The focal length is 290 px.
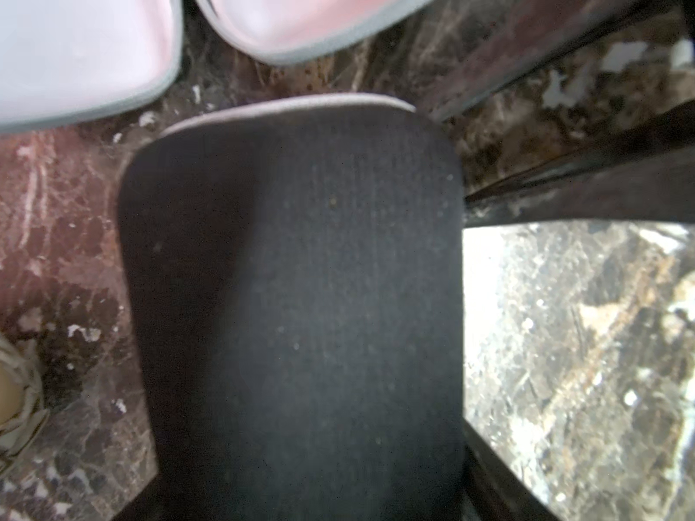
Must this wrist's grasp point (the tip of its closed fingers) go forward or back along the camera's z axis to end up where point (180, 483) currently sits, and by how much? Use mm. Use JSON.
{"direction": "back", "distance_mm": 46}

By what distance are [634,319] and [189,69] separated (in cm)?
18.4

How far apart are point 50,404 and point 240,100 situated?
13.2 centimetres

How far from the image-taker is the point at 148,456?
11.4 cm

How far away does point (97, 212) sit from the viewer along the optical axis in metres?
0.10

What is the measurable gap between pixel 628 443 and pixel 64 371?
0.745 ft

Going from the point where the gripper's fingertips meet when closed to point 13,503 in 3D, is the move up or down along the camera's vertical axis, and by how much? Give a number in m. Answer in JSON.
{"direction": "down", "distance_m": 0.045}

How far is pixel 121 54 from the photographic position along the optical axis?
77 mm

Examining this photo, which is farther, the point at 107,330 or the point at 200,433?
the point at 107,330

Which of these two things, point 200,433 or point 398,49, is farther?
point 398,49

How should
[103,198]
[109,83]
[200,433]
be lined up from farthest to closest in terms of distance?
[103,198], [109,83], [200,433]

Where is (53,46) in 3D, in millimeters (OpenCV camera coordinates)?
(-80, -55, 73)

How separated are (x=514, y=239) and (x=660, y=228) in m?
0.05

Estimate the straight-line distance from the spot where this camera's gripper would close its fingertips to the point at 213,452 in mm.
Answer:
53

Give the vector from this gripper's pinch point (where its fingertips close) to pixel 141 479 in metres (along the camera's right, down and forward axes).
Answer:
(-0.077, 0.035, 0.019)

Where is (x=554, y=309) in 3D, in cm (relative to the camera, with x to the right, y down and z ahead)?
(7.8, 1.7, 11.7)

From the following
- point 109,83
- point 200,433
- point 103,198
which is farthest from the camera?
point 103,198

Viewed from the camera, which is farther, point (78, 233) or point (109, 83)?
point (78, 233)

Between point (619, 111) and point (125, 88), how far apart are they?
16.0 centimetres

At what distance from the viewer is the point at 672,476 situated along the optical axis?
0.13 meters

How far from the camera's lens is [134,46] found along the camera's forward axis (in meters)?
0.08

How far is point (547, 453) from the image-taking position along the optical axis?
0.417ft

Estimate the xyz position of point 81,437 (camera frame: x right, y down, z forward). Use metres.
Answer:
(-0.105, 0.065, 0.110)

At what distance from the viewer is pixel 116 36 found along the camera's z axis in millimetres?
77

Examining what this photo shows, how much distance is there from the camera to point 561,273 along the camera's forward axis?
0.12 m

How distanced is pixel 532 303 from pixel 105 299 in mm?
160

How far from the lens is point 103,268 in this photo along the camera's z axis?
0.10 meters
